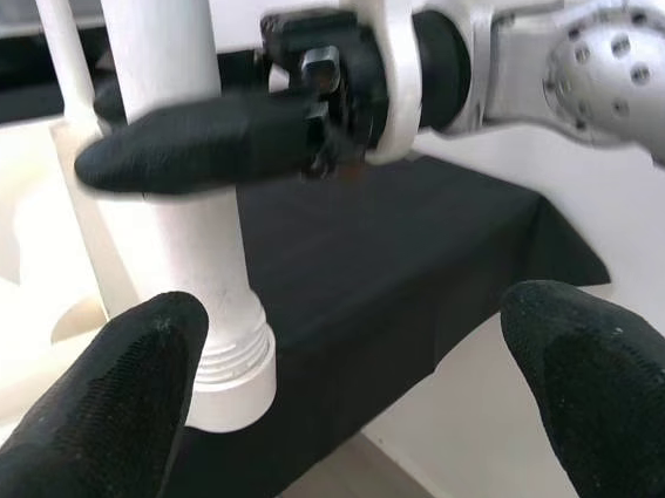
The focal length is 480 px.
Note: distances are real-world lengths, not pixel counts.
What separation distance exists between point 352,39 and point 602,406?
13.3 centimetres

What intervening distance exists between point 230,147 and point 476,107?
11.1 cm

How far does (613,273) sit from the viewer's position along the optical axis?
474mm

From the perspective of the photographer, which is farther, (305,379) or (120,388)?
(305,379)

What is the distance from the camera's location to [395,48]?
0.521ft

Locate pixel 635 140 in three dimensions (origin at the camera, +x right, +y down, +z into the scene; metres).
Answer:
(0.111, -0.040, 0.176)

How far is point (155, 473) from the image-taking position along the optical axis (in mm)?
72

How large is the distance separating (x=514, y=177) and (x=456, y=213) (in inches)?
4.40

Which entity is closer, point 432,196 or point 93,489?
point 93,489

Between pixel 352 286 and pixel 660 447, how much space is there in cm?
30.2

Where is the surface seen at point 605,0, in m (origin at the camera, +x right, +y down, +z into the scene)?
(0.095, -0.086, 0.167)

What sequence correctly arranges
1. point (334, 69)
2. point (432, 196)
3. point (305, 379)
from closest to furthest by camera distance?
point (334, 69) < point (305, 379) < point (432, 196)

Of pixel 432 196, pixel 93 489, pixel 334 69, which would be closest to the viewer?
pixel 93 489

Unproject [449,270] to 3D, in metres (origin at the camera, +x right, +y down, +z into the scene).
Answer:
(0.100, 0.018, 0.410)

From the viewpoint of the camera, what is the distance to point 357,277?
37.7 centimetres

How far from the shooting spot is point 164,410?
3.05 inches

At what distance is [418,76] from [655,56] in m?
0.078

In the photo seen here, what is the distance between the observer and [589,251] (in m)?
0.476

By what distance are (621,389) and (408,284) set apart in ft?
1.005

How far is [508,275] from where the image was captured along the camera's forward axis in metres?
0.489

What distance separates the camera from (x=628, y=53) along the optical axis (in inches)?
6.44

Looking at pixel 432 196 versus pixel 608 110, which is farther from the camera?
pixel 432 196

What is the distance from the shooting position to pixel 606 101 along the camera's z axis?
172mm
